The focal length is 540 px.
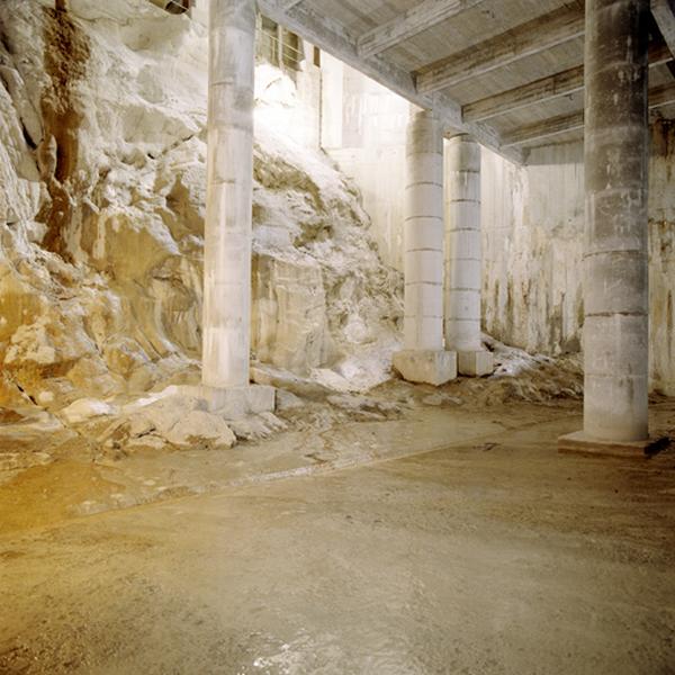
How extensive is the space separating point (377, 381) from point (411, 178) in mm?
5191

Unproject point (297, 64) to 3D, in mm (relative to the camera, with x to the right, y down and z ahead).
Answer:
(-1305, -8915, 17797)

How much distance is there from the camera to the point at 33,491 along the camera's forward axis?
16.5ft

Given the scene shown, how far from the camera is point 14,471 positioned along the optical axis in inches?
224

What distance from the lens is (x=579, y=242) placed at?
15750mm

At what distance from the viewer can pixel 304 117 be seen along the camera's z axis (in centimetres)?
1750

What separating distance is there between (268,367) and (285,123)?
355 inches

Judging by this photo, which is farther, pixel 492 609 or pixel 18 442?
pixel 18 442

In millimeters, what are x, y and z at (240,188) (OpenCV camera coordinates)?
(-1622, -2485, 9078)

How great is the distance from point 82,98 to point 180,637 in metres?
11.9

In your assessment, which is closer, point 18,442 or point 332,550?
point 332,550

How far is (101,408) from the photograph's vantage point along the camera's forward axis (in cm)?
848

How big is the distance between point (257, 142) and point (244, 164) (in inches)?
240

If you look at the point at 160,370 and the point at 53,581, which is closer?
the point at 53,581

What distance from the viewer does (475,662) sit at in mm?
2346

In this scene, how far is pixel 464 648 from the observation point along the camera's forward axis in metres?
2.44

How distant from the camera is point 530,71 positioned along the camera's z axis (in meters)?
12.5

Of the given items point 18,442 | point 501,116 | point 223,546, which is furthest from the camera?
point 501,116

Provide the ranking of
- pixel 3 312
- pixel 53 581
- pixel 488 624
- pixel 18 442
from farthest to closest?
pixel 3 312, pixel 18 442, pixel 53 581, pixel 488 624

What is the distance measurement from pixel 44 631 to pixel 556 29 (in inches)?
481

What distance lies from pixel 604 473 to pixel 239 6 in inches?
355

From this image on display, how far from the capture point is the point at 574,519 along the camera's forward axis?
4.27m

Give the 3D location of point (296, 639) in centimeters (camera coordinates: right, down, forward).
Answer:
(-19, 140, 252)
